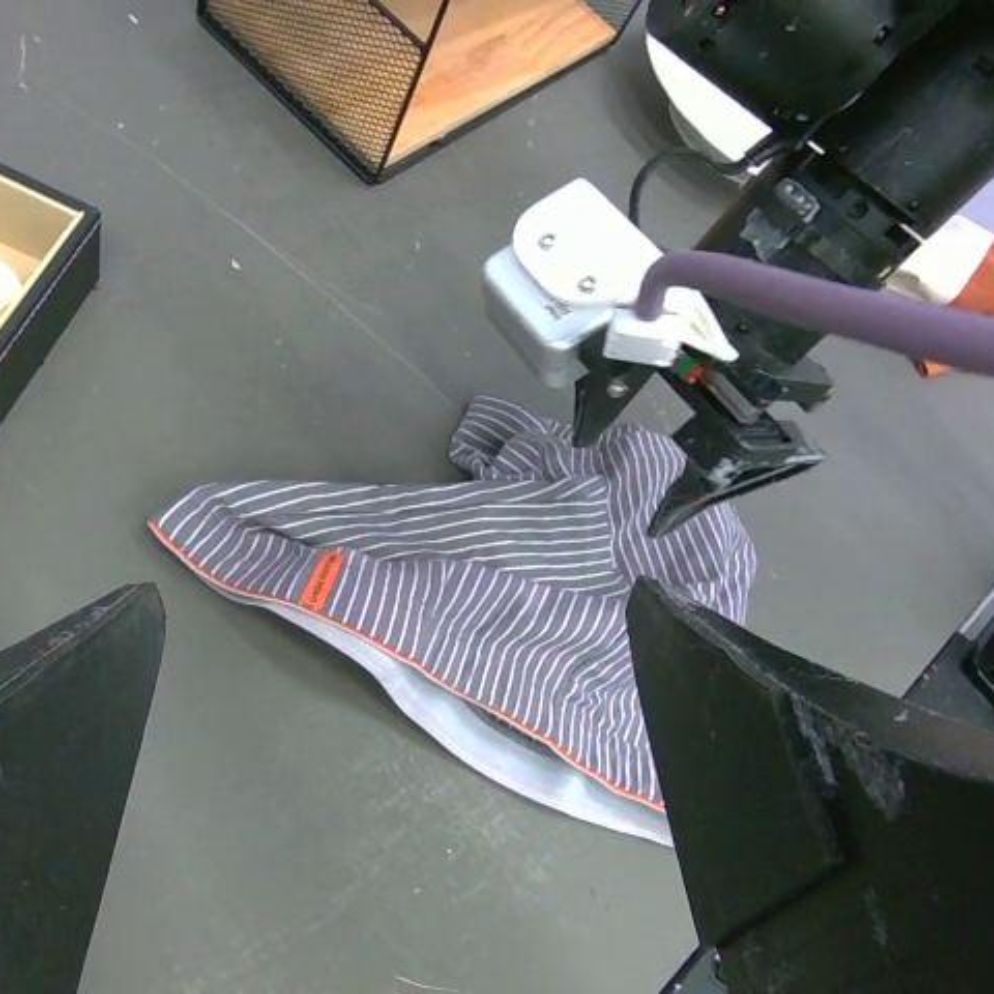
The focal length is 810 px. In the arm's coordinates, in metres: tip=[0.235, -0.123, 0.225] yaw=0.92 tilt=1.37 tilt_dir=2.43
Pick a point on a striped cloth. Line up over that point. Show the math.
Striped cloth: pixel (479, 595)
Spot straight below the gripper: (240, 780)
Gap right in the image ≈ 0.095 m
Gap up in the image ≈ 0.078 m
Image right, in the arm's axes = (cos(yaw), sin(yaw)) = (cos(0.92), sin(0.92)) = (0.606, 0.796)
Image up, in the arm's axes = (-sin(yaw), cos(yaw)) = (-0.796, 0.606)
Move = gap right × image right + gap up × image up = 0.095 × (0.606, 0.796) + 0.078 × (-0.796, 0.606) = (-0.005, 0.123) m
Goal = tip + move = (0.235, -0.123) + (-0.005, 0.123) = (0.230, 0.000) m
Distance to move = √((-0.005)² + 0.123²) = 0.123 m
Lined up already (within 0.02 m)? 0.123 ≥ 0.02, so no
